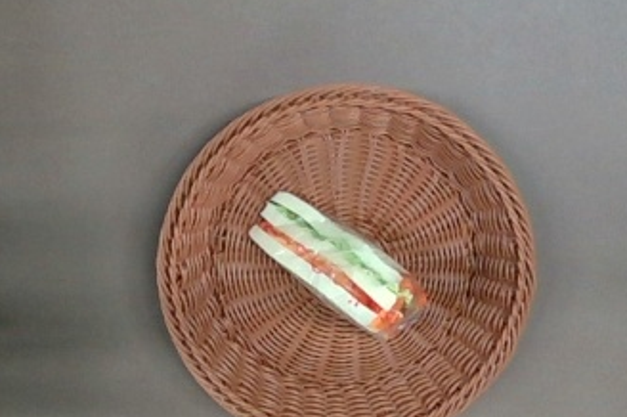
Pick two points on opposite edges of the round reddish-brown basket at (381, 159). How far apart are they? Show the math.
True size ≈ 29.2 cm
Opposite edges: (157, 265), (534, 265)
Size in pixels = 534 − 157 = 377 px
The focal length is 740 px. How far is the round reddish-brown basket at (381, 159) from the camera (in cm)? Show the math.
Depth = focal length × true size / size in pixels = 740 × 29.2 / 377 = 57.3 cm
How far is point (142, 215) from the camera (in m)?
0.625
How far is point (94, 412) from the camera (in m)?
0.661
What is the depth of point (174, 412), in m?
0.660
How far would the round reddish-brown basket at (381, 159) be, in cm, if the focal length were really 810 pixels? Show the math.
Depth = focal length × true size / size in pixels = 810 × 29.2 / 377 = 62.7 cm
